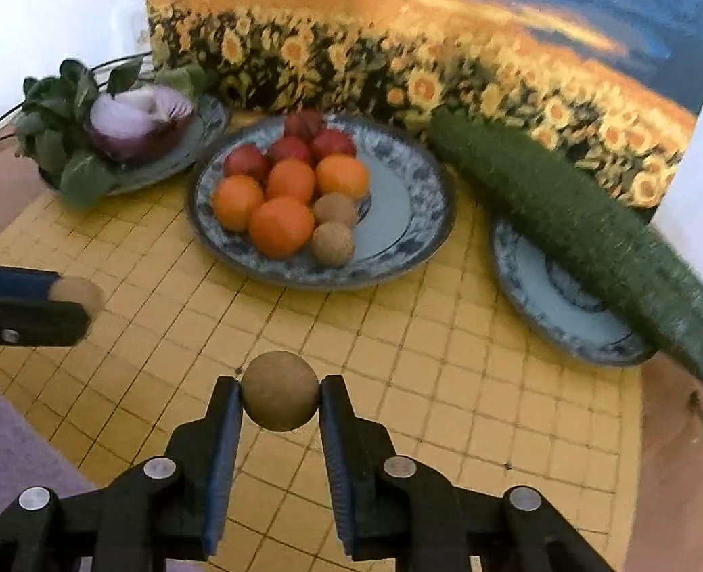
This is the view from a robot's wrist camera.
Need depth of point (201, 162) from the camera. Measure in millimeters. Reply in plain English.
Measured from the camera, point (201, 162) is 270 millimeters away.
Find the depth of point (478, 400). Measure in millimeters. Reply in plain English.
In camera coordinates, point (478, 400) has a depth of 202 millimeters.
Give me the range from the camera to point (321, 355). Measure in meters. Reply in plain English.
The z-distance from the camera to point (321, 355) is 0.211 meters.
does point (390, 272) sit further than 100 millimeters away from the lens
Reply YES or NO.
YES
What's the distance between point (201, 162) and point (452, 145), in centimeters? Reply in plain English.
The direct distance between point (201, 162) and point (452, 145) works out to 17.3 centimeters.
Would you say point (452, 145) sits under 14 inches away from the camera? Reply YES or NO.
YES
